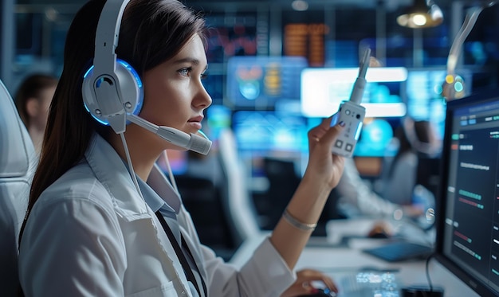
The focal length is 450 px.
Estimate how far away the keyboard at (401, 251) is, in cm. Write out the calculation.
Edge pixels: (368, 254), (429, 247)
Physical size: about 22.5 cm
Size in the image = sqrt((429 - 368)^2 + (254 - 247)^2) = 61 px
Distance from the camera = focal length * physical size / size in the image = 450 * 22.5 / 61 = 166.0 cm
